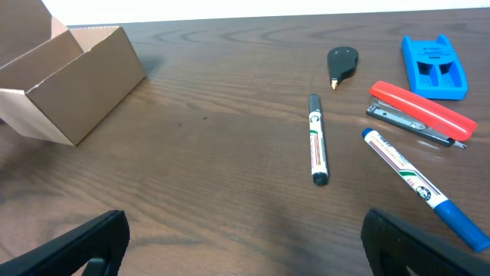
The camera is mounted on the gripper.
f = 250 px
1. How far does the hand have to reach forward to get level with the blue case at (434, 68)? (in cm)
Around 25 cm forward.
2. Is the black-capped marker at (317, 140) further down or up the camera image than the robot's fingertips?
In the camera image, the black-capped marker at (317, 140) appears further up.
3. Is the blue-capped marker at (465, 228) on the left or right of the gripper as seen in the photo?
The answer is right.
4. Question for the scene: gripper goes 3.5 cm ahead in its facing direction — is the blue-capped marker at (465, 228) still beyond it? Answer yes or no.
Yes.
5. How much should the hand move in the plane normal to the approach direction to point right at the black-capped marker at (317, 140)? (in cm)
Move 8 cm right and 5 cm down.
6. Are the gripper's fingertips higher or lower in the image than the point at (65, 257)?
In the image, the gripper's fingertips appear higher than the point at (65, 257).
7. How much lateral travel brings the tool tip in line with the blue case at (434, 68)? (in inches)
Estimate: 9 in right.
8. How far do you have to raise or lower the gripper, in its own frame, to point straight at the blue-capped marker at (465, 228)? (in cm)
Move 7 cm down.
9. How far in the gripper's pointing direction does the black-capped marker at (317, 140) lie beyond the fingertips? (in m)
That'd be 0.18 m.
